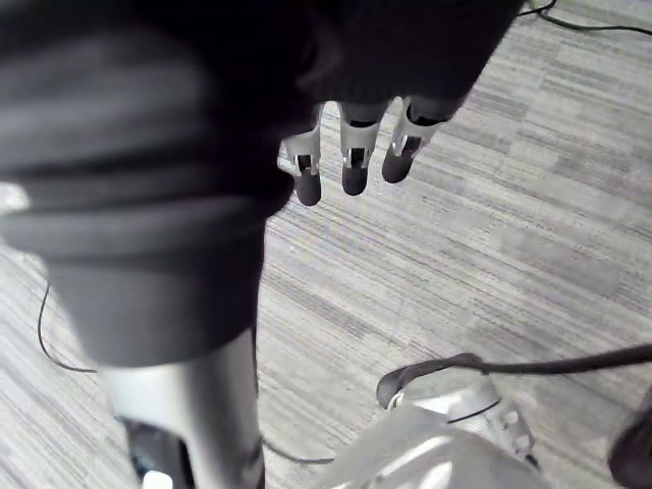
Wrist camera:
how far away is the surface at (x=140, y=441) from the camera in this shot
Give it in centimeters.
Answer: 8.1 centimeters.
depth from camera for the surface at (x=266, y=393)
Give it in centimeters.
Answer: About 62.9 centimeters.
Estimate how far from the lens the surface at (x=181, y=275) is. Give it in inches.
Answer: It's 2.6 inches away.
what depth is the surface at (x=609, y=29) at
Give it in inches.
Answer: That's 23.3 inches.
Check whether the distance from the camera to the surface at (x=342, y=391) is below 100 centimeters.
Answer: Yes
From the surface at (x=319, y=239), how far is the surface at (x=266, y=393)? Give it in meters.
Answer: 0.335 meters
